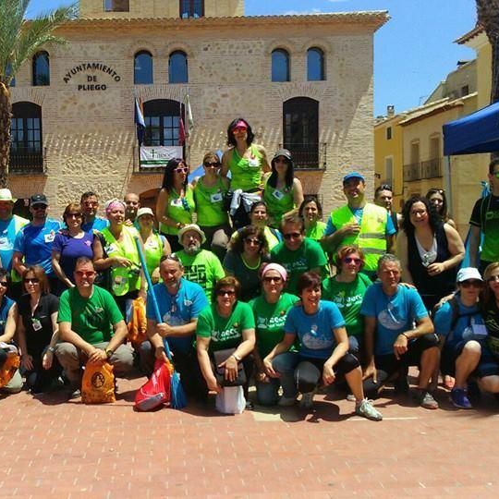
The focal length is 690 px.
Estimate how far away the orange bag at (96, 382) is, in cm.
585.2
